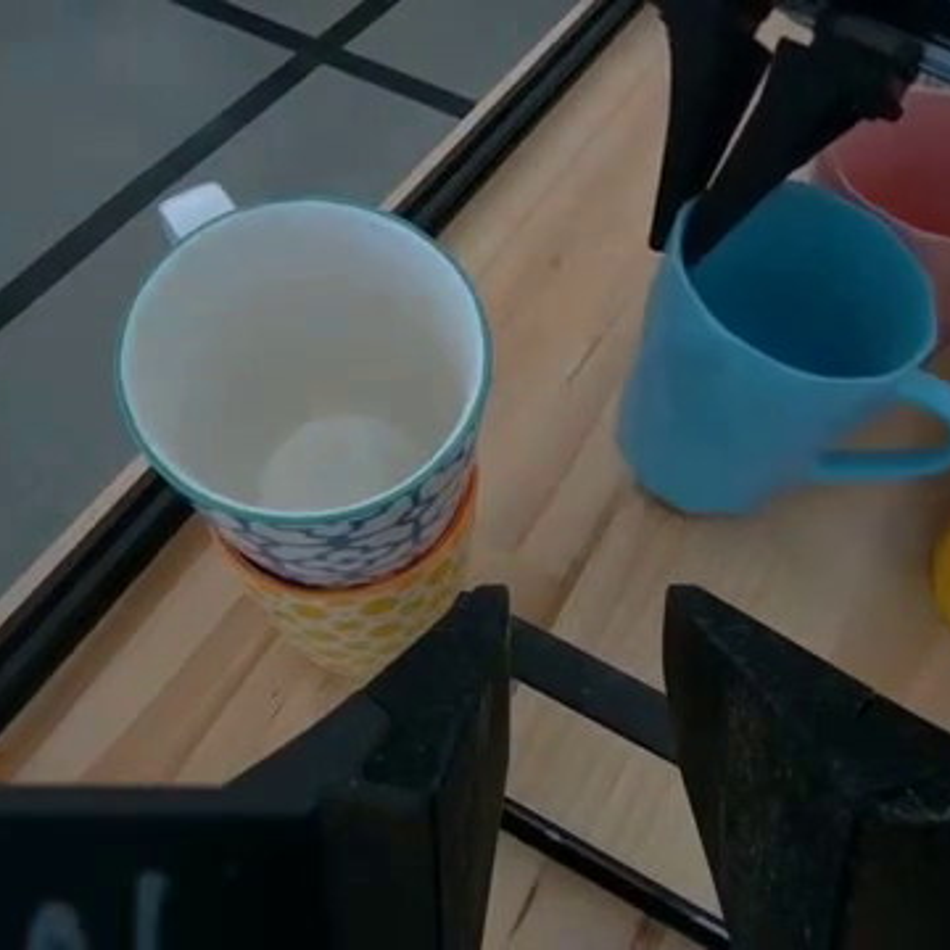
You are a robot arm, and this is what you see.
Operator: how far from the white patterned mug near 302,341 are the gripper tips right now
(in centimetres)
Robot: 15.6 cm
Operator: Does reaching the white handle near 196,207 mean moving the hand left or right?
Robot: left
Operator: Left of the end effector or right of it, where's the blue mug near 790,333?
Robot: right
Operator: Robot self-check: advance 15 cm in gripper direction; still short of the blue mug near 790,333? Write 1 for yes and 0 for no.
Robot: 1
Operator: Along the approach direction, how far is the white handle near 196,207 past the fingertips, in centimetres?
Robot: 13.3 cm
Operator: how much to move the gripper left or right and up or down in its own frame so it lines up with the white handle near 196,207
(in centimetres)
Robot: left by 9.5 cm, then up by 4.7 cm
